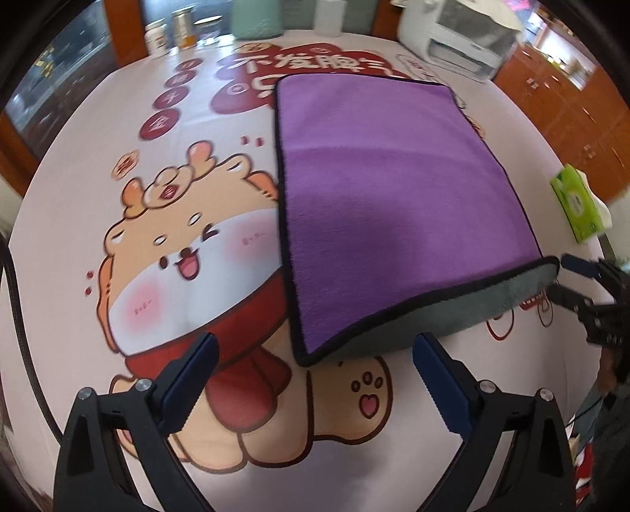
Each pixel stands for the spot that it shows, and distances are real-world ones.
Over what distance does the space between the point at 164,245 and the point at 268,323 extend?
100 mm

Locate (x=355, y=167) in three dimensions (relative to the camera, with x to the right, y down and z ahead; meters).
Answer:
(0.036, -0.085, 0.193)

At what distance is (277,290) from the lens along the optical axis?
0.511 feet

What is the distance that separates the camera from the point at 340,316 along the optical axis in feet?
0.490

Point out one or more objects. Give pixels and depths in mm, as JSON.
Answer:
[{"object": "towel", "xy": [394, 205], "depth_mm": 184}]

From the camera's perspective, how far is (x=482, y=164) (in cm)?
22.7

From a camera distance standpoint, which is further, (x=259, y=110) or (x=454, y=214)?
(x=259, y=110)

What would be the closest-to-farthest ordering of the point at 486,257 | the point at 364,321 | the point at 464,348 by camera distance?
the point at 364,321
the point at 464,348
the point at 486,257

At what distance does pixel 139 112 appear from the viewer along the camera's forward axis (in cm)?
21.8

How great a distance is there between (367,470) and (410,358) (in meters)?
0.086

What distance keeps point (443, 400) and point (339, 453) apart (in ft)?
0.288

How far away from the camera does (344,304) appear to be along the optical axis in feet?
0.501

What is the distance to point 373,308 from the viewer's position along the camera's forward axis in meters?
0.154

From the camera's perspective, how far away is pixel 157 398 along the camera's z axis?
0.196ft

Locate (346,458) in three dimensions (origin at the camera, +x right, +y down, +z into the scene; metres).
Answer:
(0.022, 0.125, 0.121)

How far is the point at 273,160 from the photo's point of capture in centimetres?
19.4

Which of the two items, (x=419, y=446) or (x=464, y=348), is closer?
(x=419, y=446)

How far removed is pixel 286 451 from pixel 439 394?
102mm
